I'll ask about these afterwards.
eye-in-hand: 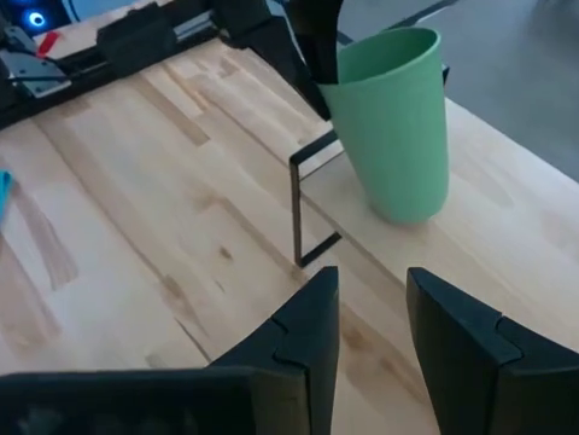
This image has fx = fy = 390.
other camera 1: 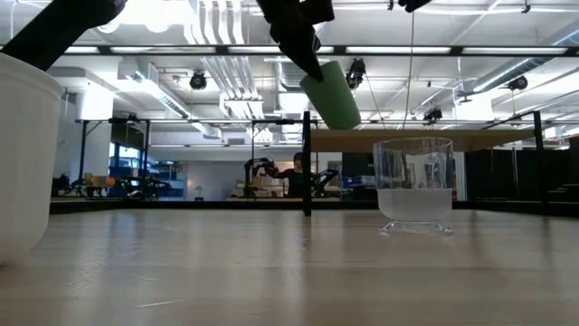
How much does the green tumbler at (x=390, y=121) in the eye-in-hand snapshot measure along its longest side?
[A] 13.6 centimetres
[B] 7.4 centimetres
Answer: [A] 13.6 centimetres
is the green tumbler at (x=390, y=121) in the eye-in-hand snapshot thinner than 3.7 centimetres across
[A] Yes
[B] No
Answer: [B] No
